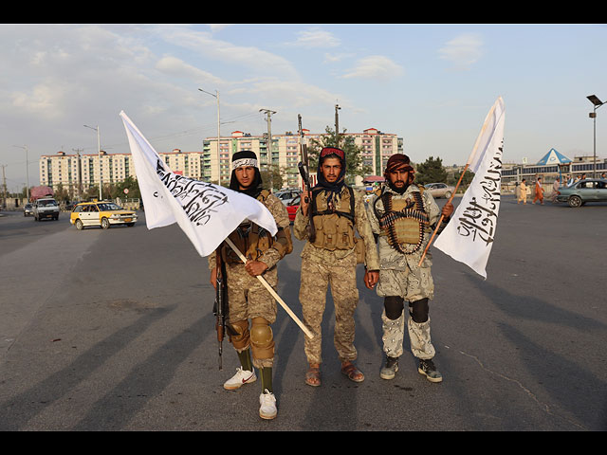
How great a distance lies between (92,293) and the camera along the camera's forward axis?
8180mm

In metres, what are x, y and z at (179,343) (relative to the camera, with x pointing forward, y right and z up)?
(5.21, -1.33, -1.25)

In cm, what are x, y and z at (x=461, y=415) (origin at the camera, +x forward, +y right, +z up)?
(335, 109, -130)

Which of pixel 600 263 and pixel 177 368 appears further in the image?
pixel 600 263

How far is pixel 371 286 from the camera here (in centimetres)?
427

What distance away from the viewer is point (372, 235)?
419 cm

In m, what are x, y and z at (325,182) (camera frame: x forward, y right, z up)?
(4.21, 0.19, 0.39)

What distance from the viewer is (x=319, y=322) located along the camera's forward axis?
4125 mm

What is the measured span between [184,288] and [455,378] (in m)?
5.47

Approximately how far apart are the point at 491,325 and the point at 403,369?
186 centimetres

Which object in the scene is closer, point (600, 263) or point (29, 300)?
point (29, 300)

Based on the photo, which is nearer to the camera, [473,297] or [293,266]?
[473,297]

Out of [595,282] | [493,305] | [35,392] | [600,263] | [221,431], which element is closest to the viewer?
[221,431]

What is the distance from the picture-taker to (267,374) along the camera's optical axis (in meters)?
3.58

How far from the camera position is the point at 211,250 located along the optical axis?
131 inches

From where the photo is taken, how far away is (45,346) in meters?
5.22

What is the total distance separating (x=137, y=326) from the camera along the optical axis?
5961 mm

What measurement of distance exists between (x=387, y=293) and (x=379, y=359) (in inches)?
32.1

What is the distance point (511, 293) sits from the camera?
7.39 m

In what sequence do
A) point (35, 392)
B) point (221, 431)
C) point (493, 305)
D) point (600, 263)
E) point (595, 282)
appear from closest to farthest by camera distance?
point (221, 431)
point (35, 392)
point (493, 305)
point (595, 282)
point (600, 263)

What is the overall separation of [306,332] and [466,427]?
1.34 m

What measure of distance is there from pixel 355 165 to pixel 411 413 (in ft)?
172

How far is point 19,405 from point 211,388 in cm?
142
